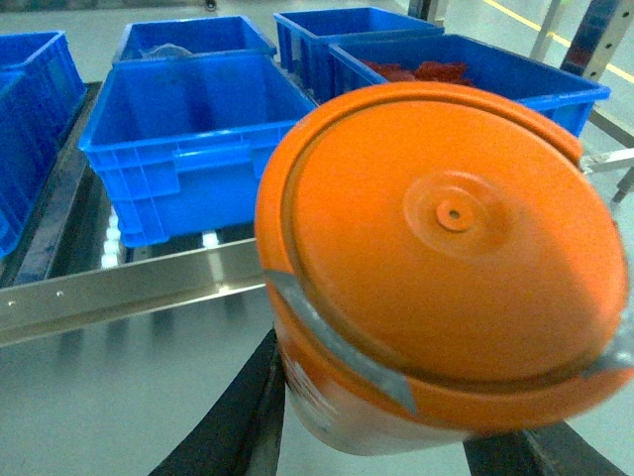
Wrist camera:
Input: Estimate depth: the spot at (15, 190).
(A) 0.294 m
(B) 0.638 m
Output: B
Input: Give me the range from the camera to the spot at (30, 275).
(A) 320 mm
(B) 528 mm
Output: B
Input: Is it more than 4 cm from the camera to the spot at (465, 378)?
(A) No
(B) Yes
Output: B
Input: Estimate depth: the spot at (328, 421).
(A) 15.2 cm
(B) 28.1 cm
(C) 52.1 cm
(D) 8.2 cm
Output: D
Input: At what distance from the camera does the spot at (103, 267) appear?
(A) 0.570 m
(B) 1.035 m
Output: A
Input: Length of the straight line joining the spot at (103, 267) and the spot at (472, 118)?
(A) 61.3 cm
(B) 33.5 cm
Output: A
